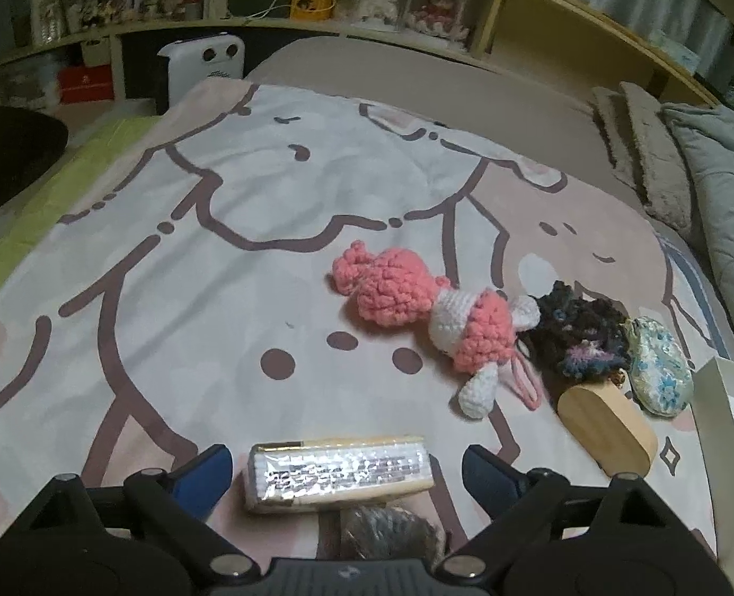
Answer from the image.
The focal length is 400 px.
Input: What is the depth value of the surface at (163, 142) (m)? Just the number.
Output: 0.351
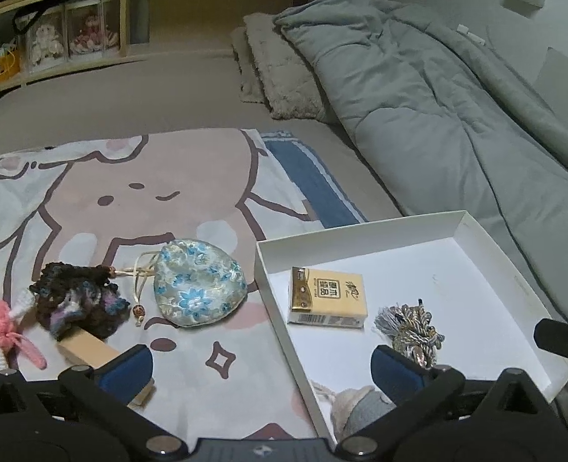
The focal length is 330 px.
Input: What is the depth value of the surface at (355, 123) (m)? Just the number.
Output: 0.604
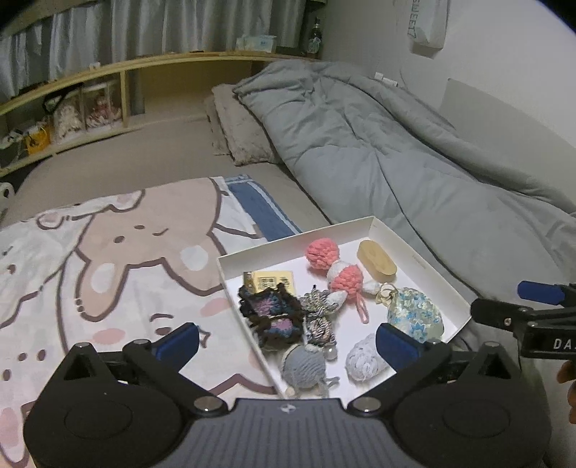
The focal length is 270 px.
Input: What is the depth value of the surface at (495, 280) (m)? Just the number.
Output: 0.323
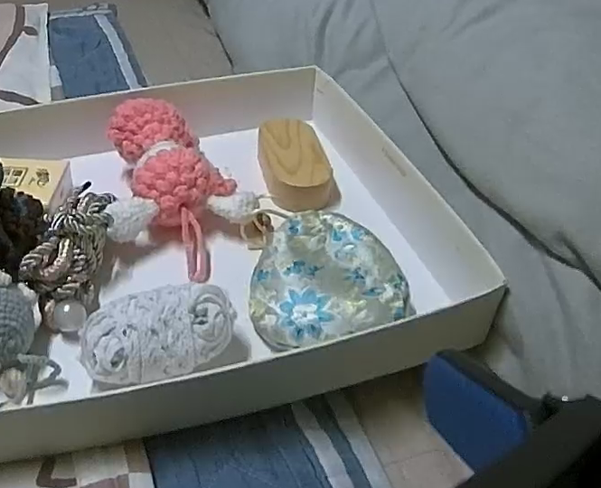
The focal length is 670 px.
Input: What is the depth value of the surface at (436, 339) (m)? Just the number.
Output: 0.357
